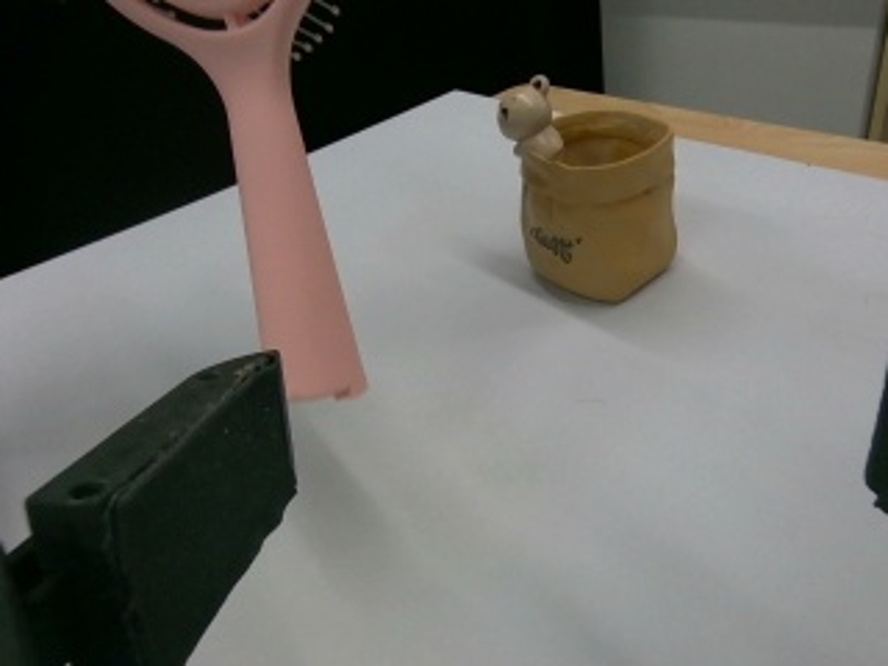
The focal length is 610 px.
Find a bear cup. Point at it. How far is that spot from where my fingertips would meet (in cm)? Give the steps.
Where the fingertips would meet: pixel (571, 367), depth ≈ 11.2 cm
Bear cup: pixel (598, 203), depth ≈ 28.0 cm
Forward = object depth − fingertip depth = 28.0 − 11.2 = 16.8 cm
Right of the fingertips ≈ 2.6 cm
Down from the fingertips ≈ -6.6 cm
Distance = √(forward² + right² + down²) = √(16.8² + 2.6² + (-6.6)²) = 18.2 cm
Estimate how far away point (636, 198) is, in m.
0.282
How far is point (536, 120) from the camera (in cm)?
28.7
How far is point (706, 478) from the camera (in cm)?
22.3
